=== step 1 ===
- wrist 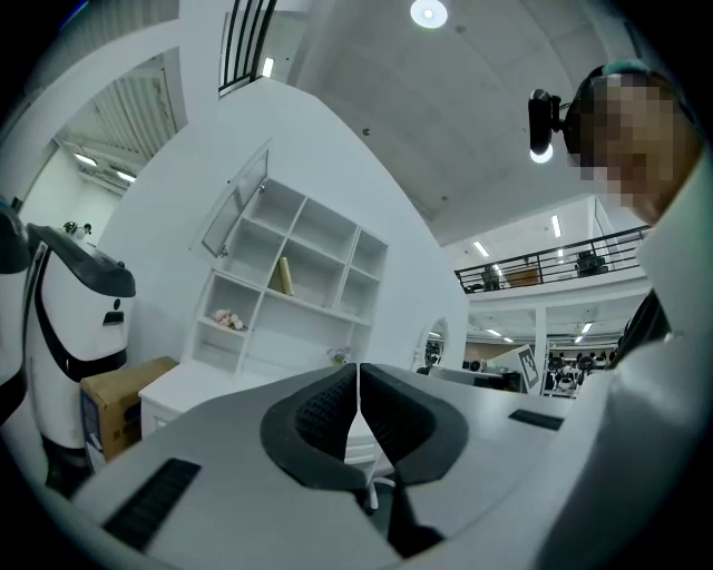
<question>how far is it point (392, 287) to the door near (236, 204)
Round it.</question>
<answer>~1.4 m.</answer>
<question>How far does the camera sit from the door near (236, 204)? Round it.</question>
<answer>~0.7 m.</answer>
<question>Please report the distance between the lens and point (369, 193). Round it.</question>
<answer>~1.6 m.</answer>
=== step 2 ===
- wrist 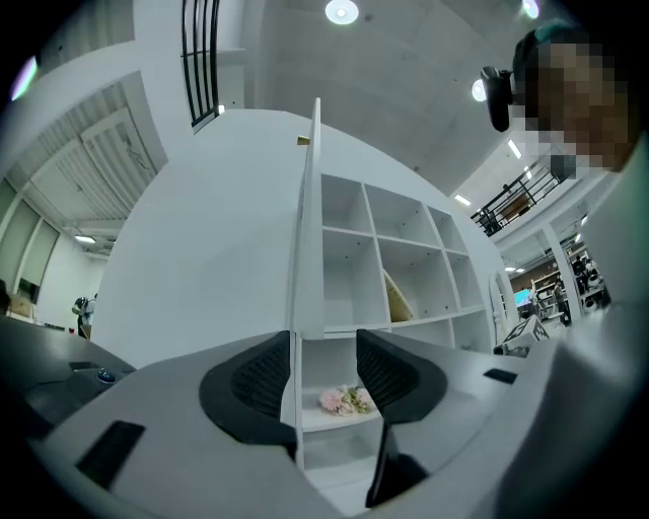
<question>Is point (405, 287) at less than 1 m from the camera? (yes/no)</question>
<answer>Yes.</answer>
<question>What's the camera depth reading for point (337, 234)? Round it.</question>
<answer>~0.6 m.</answer>
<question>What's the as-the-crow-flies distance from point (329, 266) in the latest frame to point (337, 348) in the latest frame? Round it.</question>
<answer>~0.4 m.</answer>
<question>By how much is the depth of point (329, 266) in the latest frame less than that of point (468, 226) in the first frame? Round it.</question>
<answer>4.3 m.</answer>
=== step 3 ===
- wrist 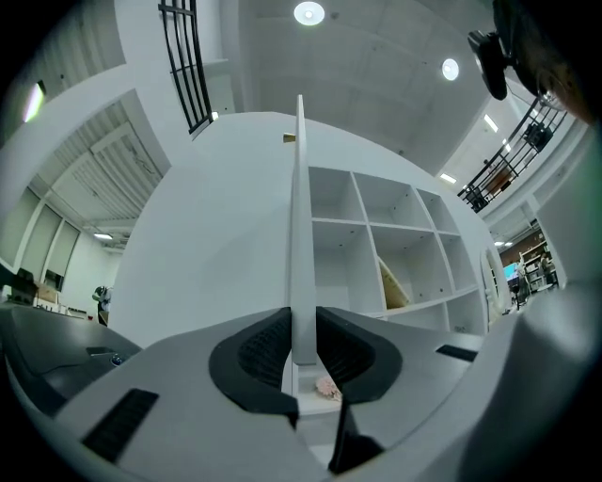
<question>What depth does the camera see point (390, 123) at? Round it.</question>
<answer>~3.2 m.</answer>
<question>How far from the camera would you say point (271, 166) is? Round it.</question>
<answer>~1.0 m.</answer>
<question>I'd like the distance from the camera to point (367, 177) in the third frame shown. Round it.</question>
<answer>~0.7 m.</answer>
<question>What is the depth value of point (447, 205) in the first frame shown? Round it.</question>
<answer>~4.8 m.</answer>
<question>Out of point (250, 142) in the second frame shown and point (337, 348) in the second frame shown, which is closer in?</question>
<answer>Point (337, 348) in the second frame shown.</answer>
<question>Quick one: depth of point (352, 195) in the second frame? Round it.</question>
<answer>~0.8 m.</answer>
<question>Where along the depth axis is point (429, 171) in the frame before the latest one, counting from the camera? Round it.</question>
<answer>~4.2 m.</answer>
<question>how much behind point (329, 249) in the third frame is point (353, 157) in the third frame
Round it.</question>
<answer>~0.5 m.</answer>
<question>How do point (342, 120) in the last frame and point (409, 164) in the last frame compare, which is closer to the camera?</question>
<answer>Point (409, 164) in the last frame.</answer>
